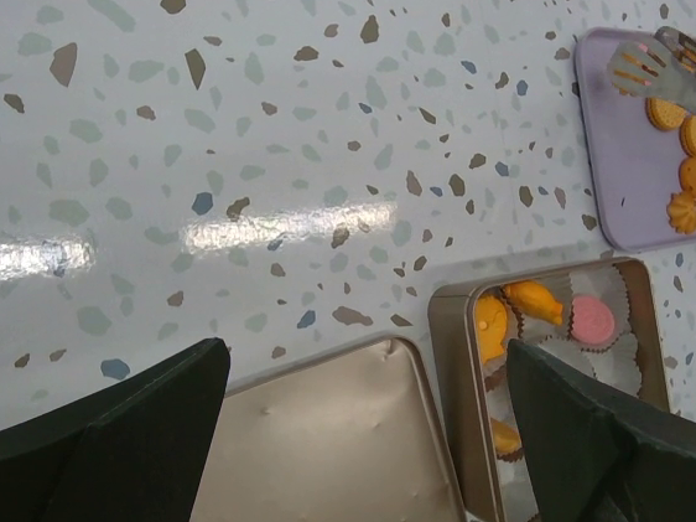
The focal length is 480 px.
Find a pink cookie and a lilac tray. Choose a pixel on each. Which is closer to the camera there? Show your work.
Pink cookie: at (591, 316), depth ~ 42.1 cm
Lilac tray: at (635, 159), depth ~ 48.5 cm
Compare the depths: 42.1 < 48.5
Answer: pink cookie
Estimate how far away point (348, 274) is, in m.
0.351
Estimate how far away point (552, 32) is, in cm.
45.3
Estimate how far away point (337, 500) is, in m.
0.335
